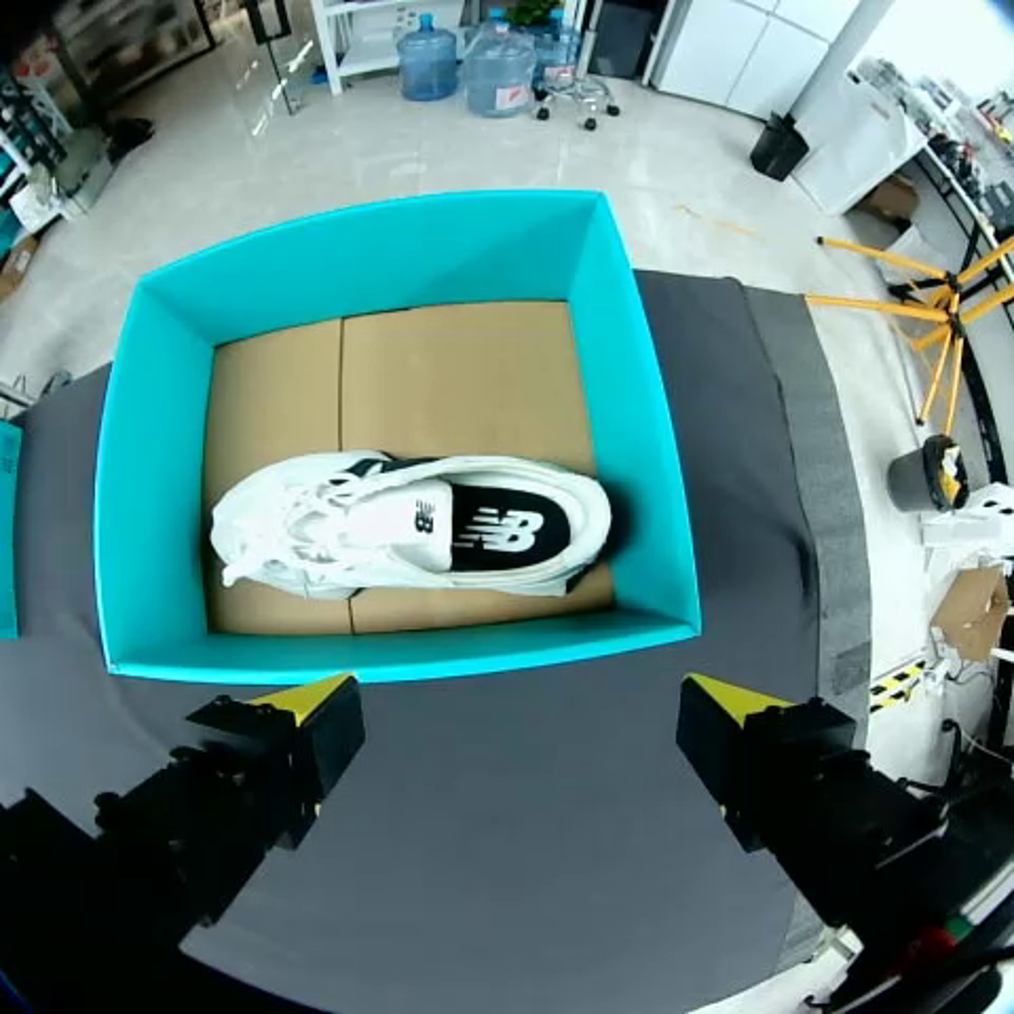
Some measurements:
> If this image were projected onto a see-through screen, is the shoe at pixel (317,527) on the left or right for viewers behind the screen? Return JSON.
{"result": "right"}
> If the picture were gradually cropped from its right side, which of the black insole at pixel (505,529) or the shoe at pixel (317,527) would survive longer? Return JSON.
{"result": "the shoe"}
